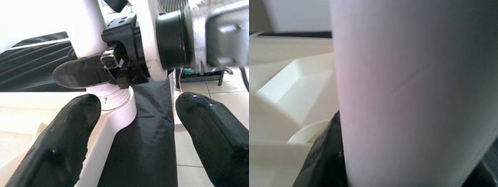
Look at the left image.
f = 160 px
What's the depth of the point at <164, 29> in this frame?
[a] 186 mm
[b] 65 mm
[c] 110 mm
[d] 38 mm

c

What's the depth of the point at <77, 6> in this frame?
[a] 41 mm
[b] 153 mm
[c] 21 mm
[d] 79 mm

b

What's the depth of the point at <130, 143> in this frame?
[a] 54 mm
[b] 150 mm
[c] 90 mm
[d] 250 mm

d

